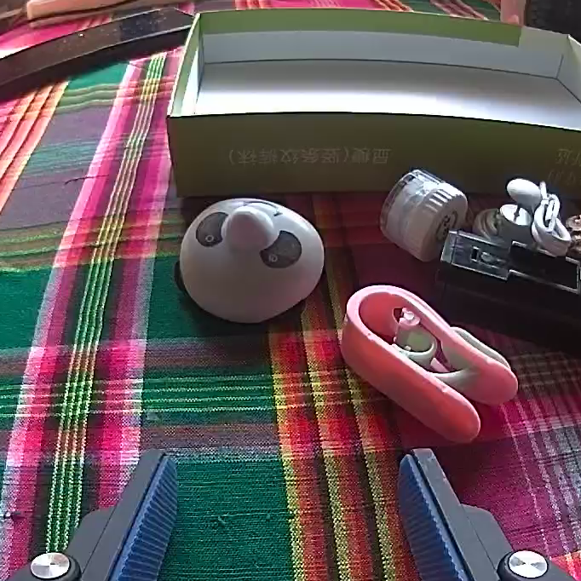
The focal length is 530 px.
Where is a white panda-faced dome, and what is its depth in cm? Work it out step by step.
Pixel: (250, 258)
Endpoints: (179, 255), (324, 268)
Size in pixels = √((324 − 179)² + (268 − 255)²) = 146 px
Actual size ≈ 4.5 cm
Distance = focal length × actual size / size in pixels = 530 × 4.5 / 146 = 16.3 cm
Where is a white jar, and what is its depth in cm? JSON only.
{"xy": [423, 211], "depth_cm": 15.6}
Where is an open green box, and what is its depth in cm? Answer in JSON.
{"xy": [415, 152], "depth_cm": 18.2}
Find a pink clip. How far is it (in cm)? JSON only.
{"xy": [415, 360], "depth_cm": 13.2}
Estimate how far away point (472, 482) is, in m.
0.12
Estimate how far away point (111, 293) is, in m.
0.17
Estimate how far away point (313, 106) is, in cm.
24.6
